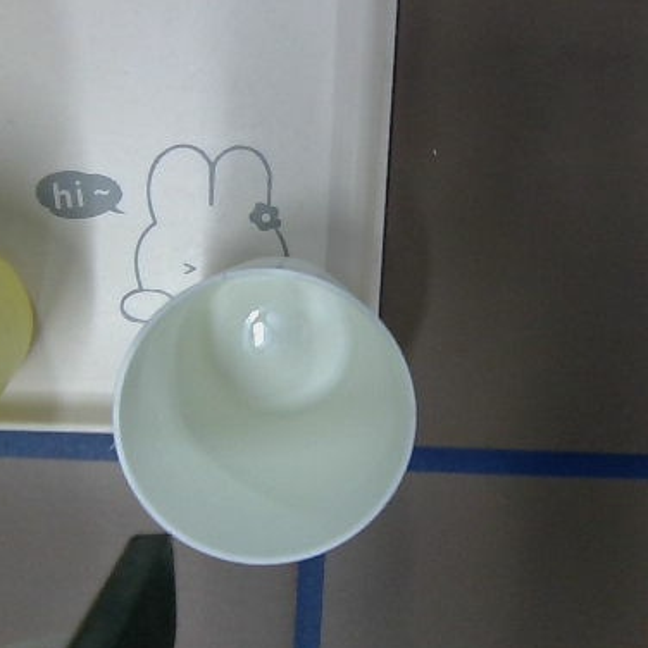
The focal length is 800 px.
For alignment with the cream tray at <238, 50>, what lateral step should the arm take?
left: 50 mm
I want to know how far the cream tray at <238, 50> is from the camera.
240 mm
Please report the left/right offset of the pale green cup at <264, 423> from the gripper.
left: 42 mm
What is the depth gap between the gripper fingertips and the pale green cup at <264, 423>, along the approach direction only?
81 mm
